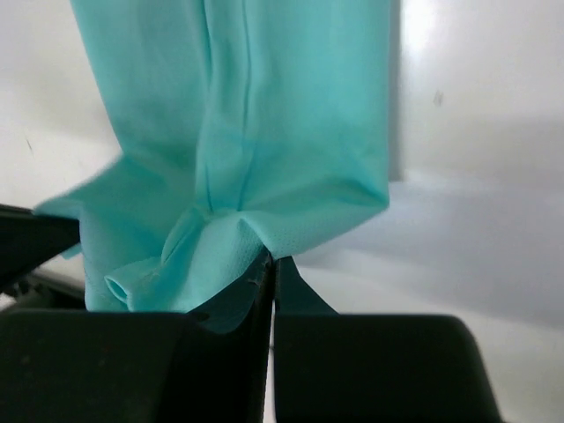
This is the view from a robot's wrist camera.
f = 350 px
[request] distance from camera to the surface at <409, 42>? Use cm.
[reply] The surface at <409, 42> sits about 15.4 cm away.
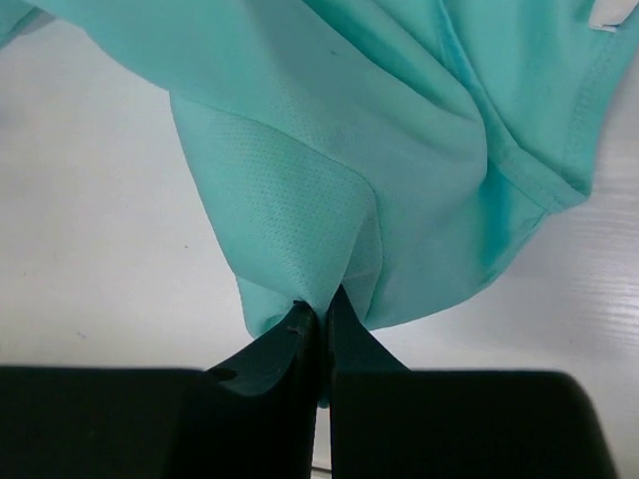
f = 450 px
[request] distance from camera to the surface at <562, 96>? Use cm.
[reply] The surface at <562, 96> sits about 20.0 cm away.
